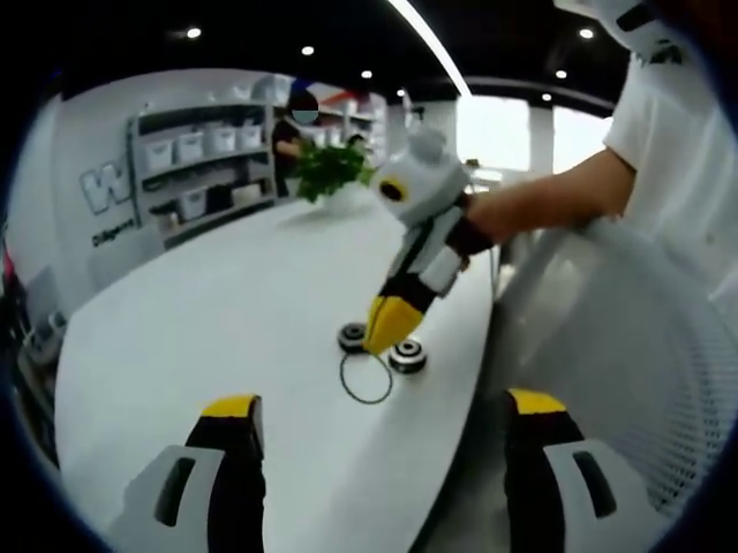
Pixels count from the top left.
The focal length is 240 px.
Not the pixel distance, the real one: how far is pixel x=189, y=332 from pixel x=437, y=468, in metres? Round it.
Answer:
About 0.40 m, straight-line.
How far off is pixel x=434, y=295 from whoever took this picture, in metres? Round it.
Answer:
0.18 m, roughly.
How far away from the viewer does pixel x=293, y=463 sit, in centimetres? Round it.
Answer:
16 cm, roughly.
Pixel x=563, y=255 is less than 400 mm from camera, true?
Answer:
Yep
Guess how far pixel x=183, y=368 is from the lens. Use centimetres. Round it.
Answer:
Its depth is about 25 cm.
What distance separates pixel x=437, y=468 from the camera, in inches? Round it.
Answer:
About 6 in.
